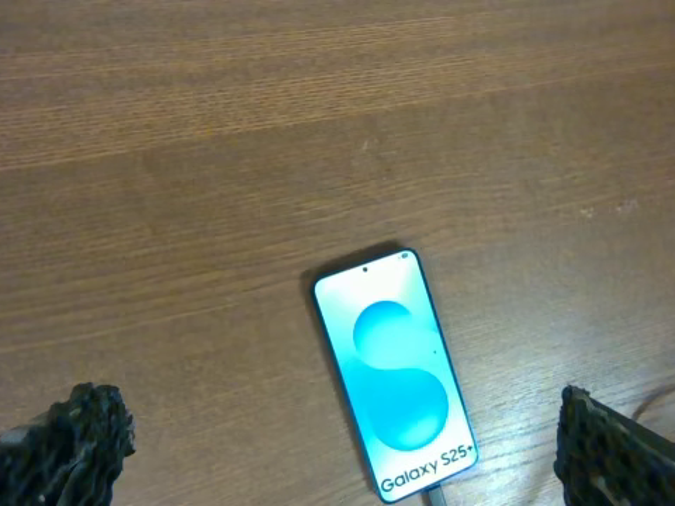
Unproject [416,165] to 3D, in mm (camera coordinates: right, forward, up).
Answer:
(56, 317, 61)

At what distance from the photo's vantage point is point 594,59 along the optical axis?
1.153ft

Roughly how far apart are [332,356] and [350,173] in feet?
0.399

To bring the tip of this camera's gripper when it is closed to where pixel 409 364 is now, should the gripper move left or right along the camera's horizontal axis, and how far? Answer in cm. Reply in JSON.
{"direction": "right", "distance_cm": 4.6}

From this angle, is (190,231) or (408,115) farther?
(408,115)

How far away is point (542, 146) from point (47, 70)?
33.3 centimetres

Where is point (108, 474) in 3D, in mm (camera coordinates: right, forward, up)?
(-45, 90, -44)

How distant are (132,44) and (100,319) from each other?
168mm

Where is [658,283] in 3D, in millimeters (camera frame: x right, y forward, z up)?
(259, 357, -24)

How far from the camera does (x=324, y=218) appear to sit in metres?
0.302

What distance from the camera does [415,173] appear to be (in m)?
0.317

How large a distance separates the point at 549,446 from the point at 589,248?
15.3cm

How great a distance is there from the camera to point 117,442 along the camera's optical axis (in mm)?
94

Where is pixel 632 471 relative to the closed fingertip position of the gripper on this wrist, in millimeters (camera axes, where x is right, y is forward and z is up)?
(46, -24, -2)

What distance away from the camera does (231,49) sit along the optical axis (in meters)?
0.293

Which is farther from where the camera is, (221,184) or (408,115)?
(408,115)

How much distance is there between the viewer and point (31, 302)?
0.870ft

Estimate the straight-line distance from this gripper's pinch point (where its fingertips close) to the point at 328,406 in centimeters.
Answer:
21.4

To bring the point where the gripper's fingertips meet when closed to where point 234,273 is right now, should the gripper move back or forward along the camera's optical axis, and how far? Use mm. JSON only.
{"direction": "forward", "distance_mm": 194}

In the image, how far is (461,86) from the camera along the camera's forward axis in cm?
32.6

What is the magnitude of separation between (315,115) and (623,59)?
259mm

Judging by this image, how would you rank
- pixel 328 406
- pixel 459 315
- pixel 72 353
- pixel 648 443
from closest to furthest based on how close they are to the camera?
pixel 648 443 → pixel 72 353 → pixel 328 406 → pixel 459 315

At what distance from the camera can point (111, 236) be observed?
27.5 centimetres

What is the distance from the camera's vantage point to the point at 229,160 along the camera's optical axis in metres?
0.291

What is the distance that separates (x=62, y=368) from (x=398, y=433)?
208mm

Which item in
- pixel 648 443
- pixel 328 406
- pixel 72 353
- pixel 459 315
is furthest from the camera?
pixel 459 315

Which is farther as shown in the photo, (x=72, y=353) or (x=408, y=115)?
(x=408, y=115)
